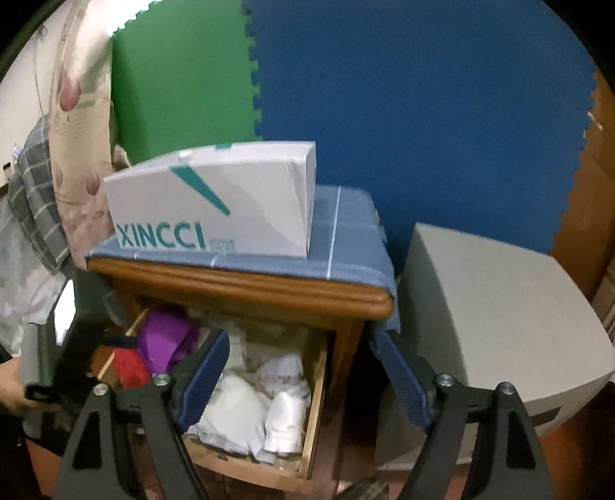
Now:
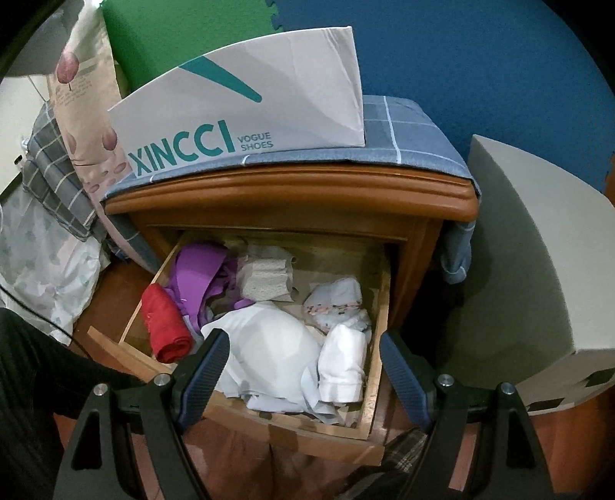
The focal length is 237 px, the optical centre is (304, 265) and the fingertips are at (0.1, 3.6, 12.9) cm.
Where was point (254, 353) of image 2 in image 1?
[213, 406]
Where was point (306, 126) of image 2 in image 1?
[263, 239]
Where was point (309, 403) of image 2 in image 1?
[257, 451]
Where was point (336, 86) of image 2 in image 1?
[289, 210]
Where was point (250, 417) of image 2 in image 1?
[211, 453]
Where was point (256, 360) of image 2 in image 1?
[214, 412]
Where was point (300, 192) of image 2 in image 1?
[253, 294]
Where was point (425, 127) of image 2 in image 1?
[364, 229]
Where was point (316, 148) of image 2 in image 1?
[269, 256]
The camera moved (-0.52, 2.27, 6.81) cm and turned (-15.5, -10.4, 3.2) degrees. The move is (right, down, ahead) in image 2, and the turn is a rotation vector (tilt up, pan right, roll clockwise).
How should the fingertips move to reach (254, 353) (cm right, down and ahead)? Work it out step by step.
In image 1: (213, 406)
Lens distortion: too large to triangulate
Depth by eye ≈ 25.5 cm
Right of the camera ≈ -5.7 cm
Down from the camera ≈ 10.1 cm
Offset = (right, down, depth) - fingertips = (-5.7, 10.1, 25.5) - (0.1, 3.6, 12.9) = (-5.8, 6.5, 12.6) cm
Between the fingers? no
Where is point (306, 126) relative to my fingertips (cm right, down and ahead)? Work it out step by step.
In image 1: (263, 239)
Lens distortion: too large to triangulate
Depth by eye ≈ 17.7 cm
Right of the camera ≈ 0.2 cm
Down from the camera ≈ -11.9 cm
Offset = (right, down, depth) - fingertips = (0.2, -11.9, 17.7) - (0.1, 3.6, 12.9) = (0.1, -15.5, 4.8) cm
Between the fingers? no
